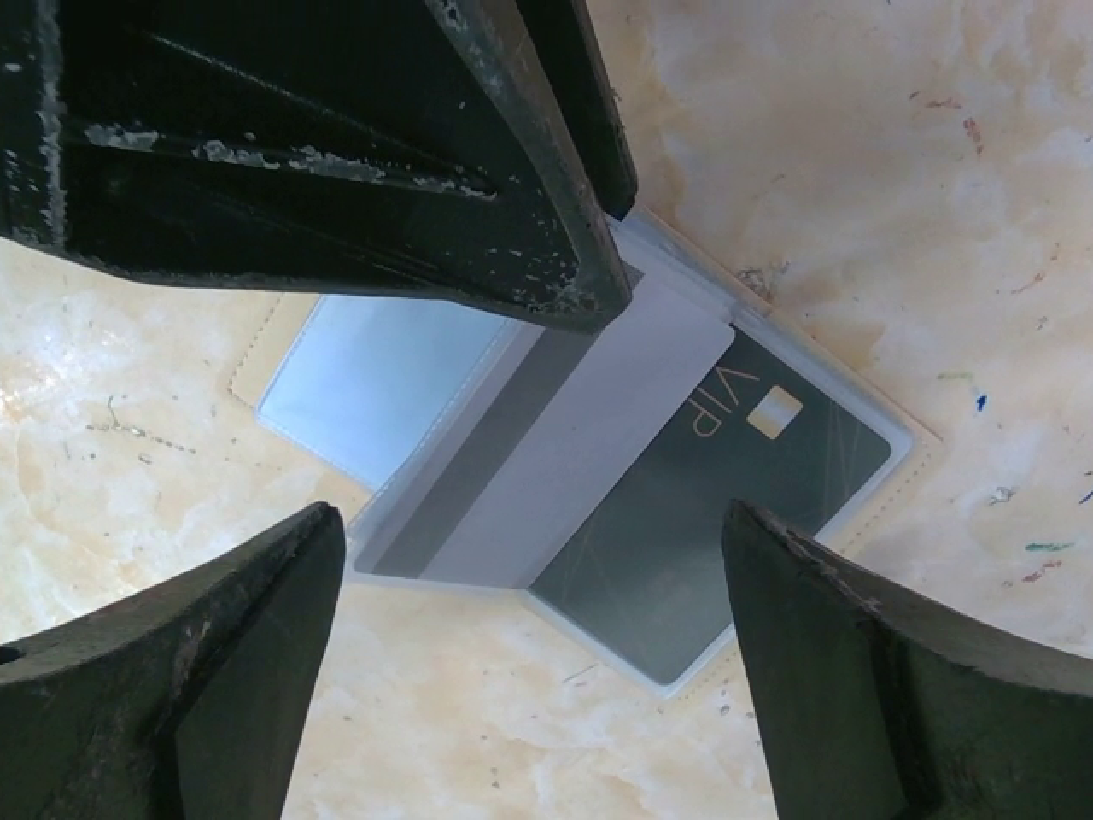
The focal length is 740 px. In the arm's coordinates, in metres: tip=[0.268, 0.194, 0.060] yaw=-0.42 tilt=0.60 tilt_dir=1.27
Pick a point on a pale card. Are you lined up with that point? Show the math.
Pale card: pixel (581, 436)
Going straight down, the gripper lands at: (542, 477)
Gap right in the image: about 0.009 m
Gap up in the image: about 0.009 m
Image right, in the arm's axes = (cos(yaw), sin(yaw)) = (cos(-0.42), sin(-0.42)) = (0.913, -0.408)
Image up, in the arm's axes = (-sin(yaw), cos(yaw)) = (0.408, 0.913)
Move = gap right * image right + gap up * image up = 0.009 * (0.913, -0.408) + 0.009 * (0.408, 0.913) = (0.012, 0.005) m
New position = tip + move = (0.268, 0.194) + (0.012, 0.005) = (0.280, 0.199) m
Length of the move = sqrt(0.012^2 + 0.005^2) = 0.013 m
Lined up (within 0.02 m)? 0.013 < 0.02, so yes
